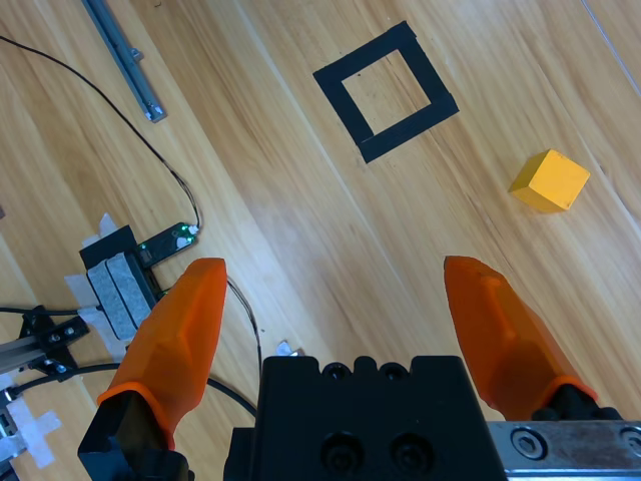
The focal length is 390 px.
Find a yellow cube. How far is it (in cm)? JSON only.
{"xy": [551, 180], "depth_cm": 33.0}
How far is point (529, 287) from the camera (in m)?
0.368
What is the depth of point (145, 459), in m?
0.080
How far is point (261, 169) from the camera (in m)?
0.376
